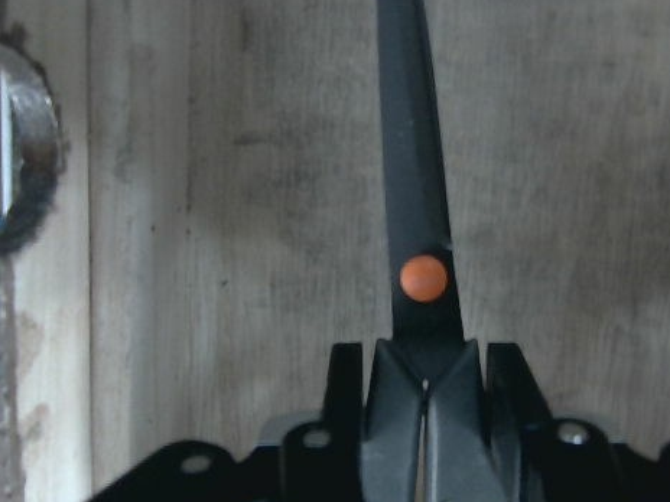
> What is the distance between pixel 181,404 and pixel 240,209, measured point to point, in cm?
roughly 6.0 centimeters
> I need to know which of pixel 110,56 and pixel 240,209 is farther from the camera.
pixel 240,209
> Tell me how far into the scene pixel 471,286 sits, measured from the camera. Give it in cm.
roughly 18.4 centimeters
